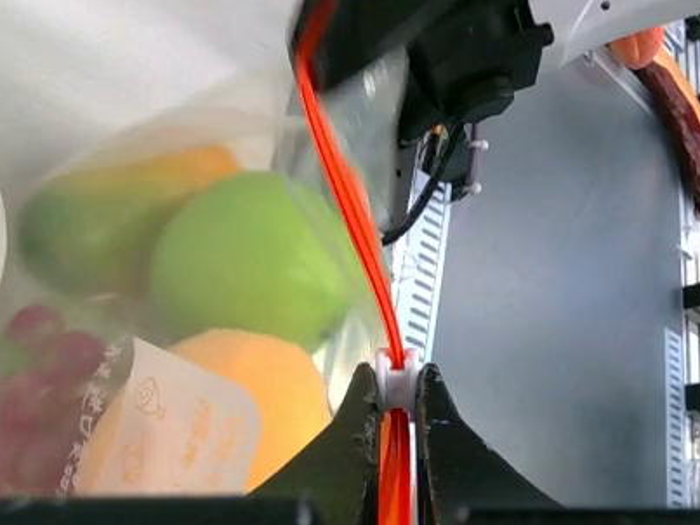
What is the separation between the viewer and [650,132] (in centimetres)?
81.7

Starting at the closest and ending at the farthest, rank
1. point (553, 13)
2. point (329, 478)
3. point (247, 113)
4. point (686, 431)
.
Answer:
point (329, 478) < point (553, 13) < point (247, 113) < point (686, 431)

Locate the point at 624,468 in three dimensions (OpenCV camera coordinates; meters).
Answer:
(0.257, 0.193, 0.606)

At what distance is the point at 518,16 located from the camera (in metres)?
0.397

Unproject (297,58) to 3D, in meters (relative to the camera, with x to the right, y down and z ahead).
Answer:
(-0.012, -0.047, 0.160)

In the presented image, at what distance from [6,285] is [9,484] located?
91mm

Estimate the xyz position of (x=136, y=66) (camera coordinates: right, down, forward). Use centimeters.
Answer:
(-12.4, -11.4, 41.3)

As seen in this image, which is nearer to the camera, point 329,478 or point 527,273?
point 329,478

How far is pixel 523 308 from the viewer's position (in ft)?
1.886

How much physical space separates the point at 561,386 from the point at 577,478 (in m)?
0.080

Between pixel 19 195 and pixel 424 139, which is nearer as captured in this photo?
pixel 19 195

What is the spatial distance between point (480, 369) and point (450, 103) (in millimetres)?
205

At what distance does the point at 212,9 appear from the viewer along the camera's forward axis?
0.459 m

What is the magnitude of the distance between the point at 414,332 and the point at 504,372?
100mm

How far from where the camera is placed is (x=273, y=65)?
0.478m

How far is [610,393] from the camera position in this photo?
623mm

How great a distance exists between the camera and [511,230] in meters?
0.593

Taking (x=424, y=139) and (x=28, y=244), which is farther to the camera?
(x=424, y=139)

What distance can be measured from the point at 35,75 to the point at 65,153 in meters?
0.044

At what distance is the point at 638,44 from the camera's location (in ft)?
2.558

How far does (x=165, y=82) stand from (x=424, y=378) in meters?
0.339

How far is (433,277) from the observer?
0.517 metres

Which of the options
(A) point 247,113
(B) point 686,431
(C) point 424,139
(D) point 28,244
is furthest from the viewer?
(B) point 686,431
